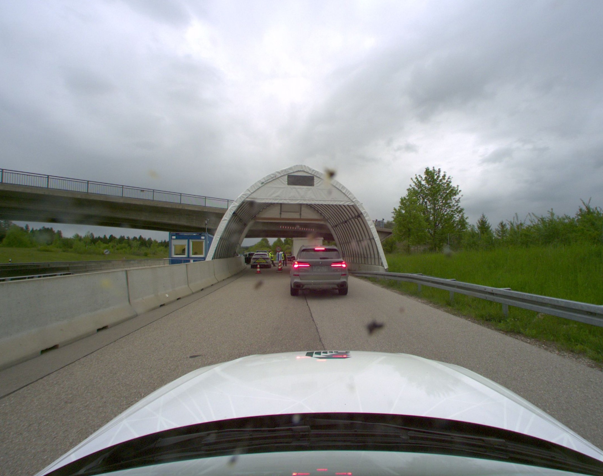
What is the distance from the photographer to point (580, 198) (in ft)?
46.4

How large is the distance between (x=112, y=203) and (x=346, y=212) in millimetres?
22673

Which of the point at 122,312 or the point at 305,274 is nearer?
the point at 122,312

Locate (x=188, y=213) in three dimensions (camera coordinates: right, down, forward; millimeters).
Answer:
(-12690, -2683, 32163)

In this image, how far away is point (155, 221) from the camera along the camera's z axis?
102ft

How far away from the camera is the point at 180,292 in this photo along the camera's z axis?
955 cm

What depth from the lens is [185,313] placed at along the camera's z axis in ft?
22.9

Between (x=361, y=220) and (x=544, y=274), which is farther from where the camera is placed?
(x=361, y=220)

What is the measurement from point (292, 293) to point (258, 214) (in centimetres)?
1795

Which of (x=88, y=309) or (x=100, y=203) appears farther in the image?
(x=100, y=203)

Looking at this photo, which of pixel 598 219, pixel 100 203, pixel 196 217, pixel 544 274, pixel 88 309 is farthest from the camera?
pixel 196 217

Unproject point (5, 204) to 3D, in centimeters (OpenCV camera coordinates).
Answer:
(-2456, -271, 2501)

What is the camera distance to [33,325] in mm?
4596

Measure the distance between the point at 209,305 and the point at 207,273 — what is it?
5.35 m

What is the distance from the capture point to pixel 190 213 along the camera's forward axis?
32.2 meters

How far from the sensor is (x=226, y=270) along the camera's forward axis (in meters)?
16.7

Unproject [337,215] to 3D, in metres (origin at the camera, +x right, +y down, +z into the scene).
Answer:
(3.15, -1.85, 22.72)

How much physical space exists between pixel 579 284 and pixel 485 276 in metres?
2.95

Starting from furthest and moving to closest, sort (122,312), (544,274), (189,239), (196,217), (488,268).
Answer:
(196,217)
(189,239)
(488,268)
(544,274)
(122,312)

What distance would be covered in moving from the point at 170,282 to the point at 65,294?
390cm

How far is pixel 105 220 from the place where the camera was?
32.6m

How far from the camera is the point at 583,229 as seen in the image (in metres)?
11.3

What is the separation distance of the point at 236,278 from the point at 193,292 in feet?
18.5
